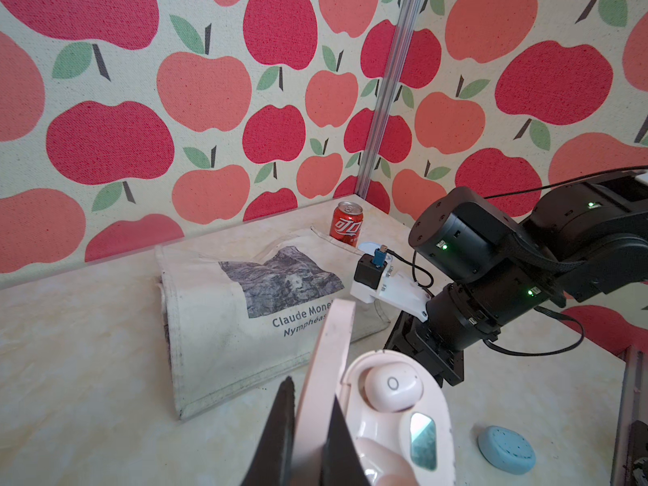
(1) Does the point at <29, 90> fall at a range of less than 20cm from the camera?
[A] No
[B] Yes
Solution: [A] No
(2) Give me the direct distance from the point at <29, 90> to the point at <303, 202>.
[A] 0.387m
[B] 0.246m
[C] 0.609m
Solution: [C] 0.609m
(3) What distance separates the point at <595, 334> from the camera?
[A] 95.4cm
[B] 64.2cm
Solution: [B] 64.2cm
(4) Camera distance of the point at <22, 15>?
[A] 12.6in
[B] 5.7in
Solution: [A] 12.6in
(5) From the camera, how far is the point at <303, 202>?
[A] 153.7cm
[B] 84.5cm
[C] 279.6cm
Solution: [B] 84.5cm
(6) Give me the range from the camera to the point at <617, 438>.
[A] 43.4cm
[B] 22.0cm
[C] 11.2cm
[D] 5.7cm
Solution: [A] 43.4cm
